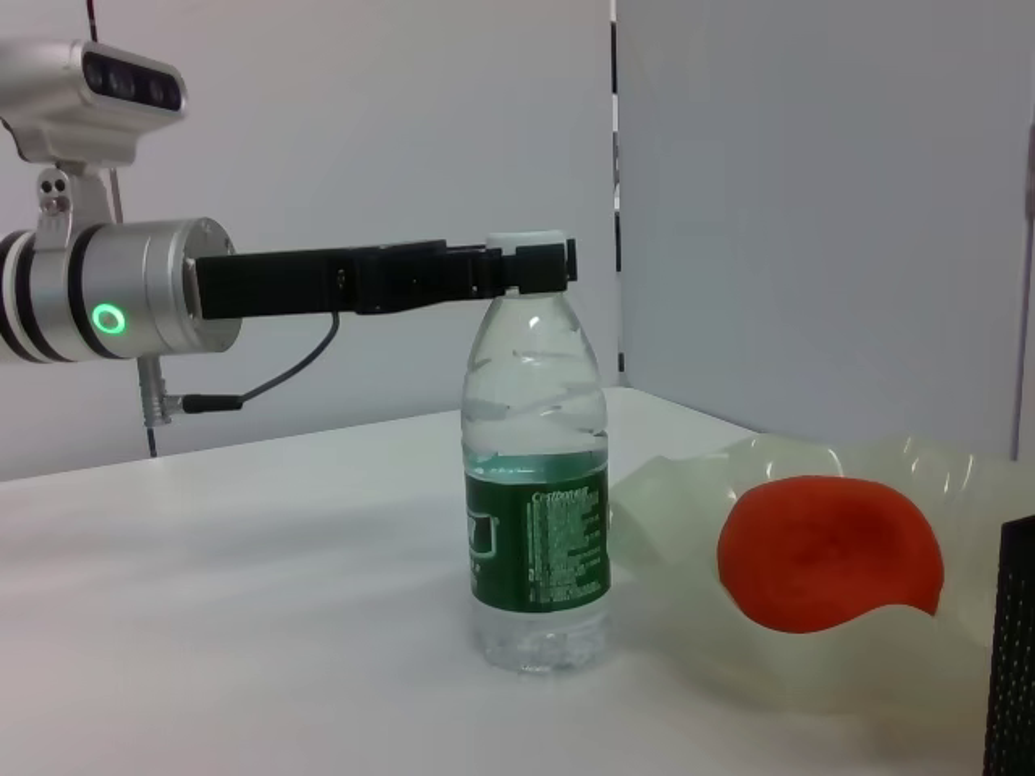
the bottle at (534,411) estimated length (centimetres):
15.6
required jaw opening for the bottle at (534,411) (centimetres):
5.6
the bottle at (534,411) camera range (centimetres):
37.6
